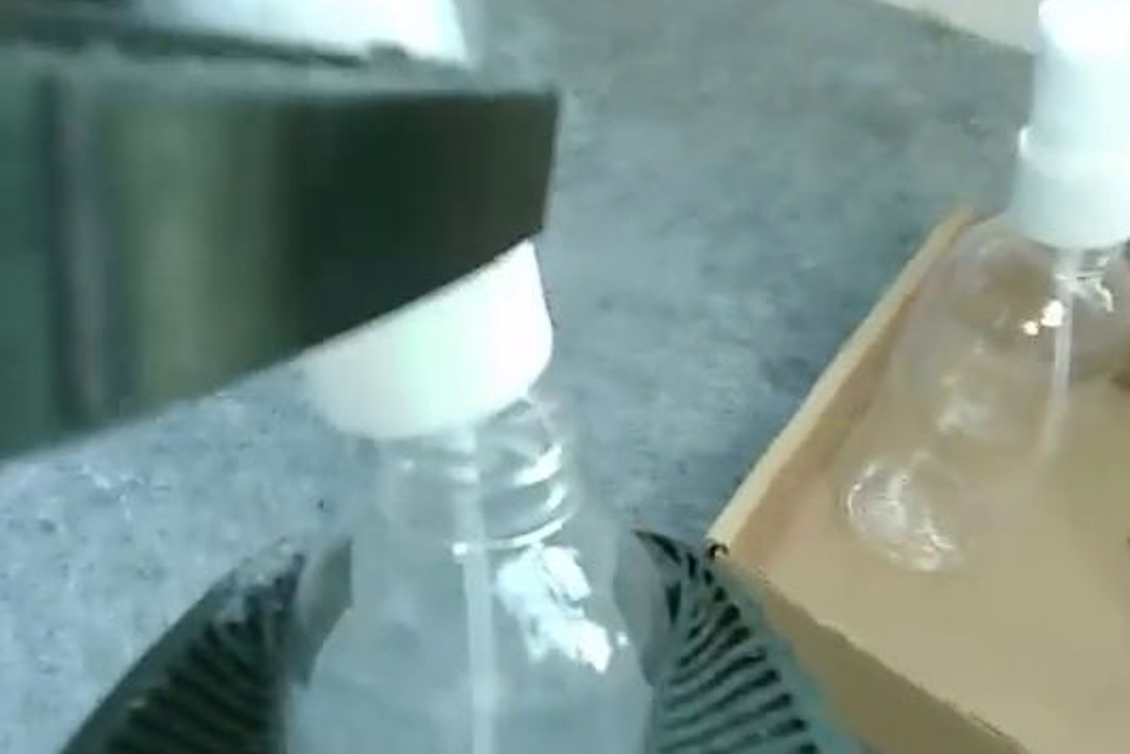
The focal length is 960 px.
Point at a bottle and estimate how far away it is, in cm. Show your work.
Location: (482, 627)
Endpoints: (311, 559), (650, 559)
Span in the image = 650 - 311 = 339 px
True span: about 3.8 cm
Distance from the camera = focal length * true span / span in the image = 960 * 3.8 / 339 = 10.8 cm
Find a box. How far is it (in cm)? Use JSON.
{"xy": [1007, 680], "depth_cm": 22.8}
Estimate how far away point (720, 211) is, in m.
0.351
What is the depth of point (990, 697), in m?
0.225
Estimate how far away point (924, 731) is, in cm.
19.5
